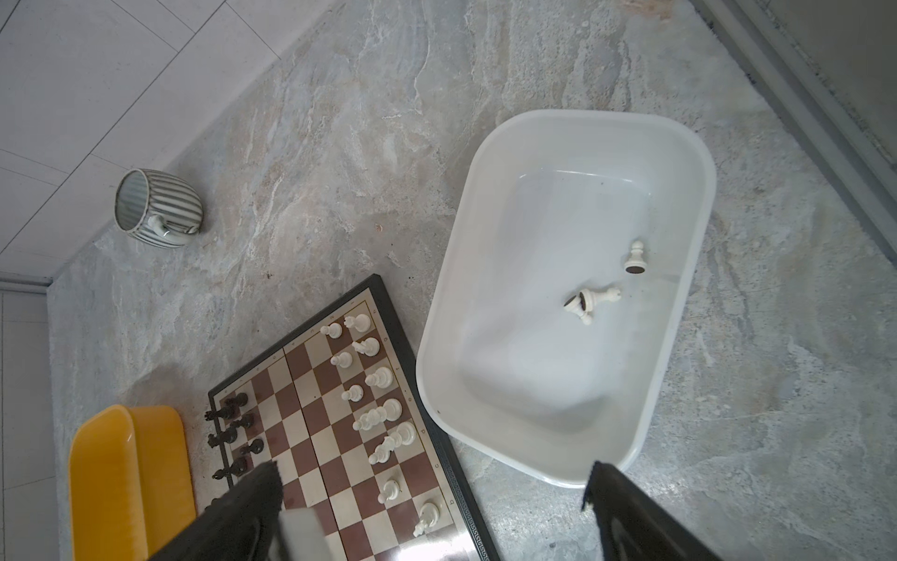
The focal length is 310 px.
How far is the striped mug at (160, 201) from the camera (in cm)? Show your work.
True span: about 9.5 cm
Opposite edges: (145, 242), (171, 175)
Apparent span = sqrt((171 - 145)^2 + (242 - 175)^2) = 72 px
Distance from the camera = focal length * true span / apparent span = 310 * 9.5 / 72 = 40.9 cm
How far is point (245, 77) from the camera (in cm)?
48.7
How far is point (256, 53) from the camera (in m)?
0.470
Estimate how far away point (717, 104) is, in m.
0.255
